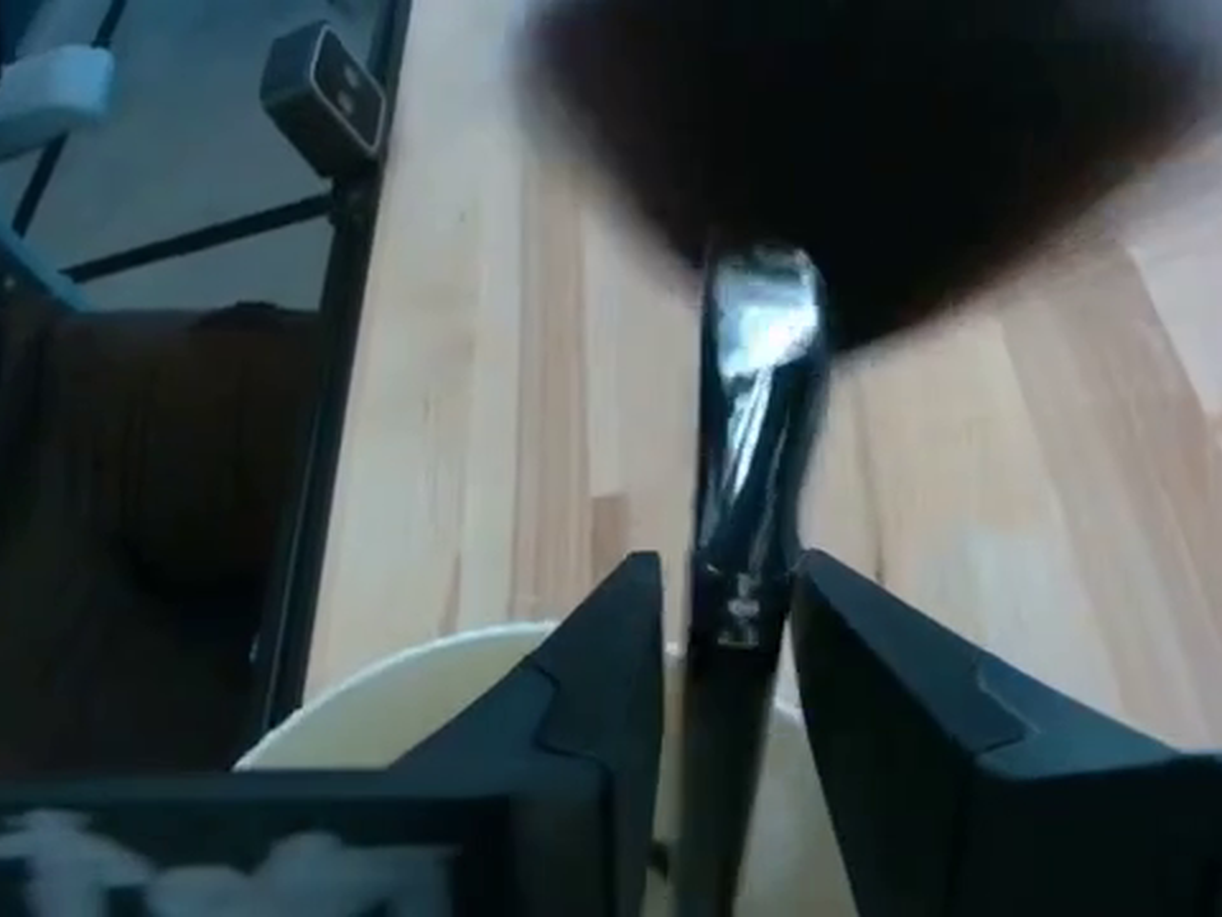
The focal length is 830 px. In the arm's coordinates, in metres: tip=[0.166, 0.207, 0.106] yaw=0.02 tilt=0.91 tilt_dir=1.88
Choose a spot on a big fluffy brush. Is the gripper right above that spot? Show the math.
Big fluffy brush: pixel (749, 485)
Going straight down, the gripper lands at: (741, 593)
Gap right in the picture ≈ 0.005 m
Gap up in the picture ≈ 0.007 m
Picture right, in the arm's axes = (cos(yaw), sin(yaw)) = (cos(0.02), sin(0.02)) = (1.000, 0.020)
Picture up, in the arm's axes = (-sin(yaw), cos(yaw)) = (-0.020, 1.000)
Move = gap right × picture right + gap up × picture up = 0.005 × (1.000, 0.020) + 0.007 × (-0.020, 1.000) = (0.005, 0.007) m
Goal = tip + move = (0.166, 0.207) + (0.005, 0.007) = (0.171, 0.214) m
Length of the move = √(0.005² + 0.007²) = 0.009 m
Lined up (within 0.02 m)? 0.009 < 0.02, so yes
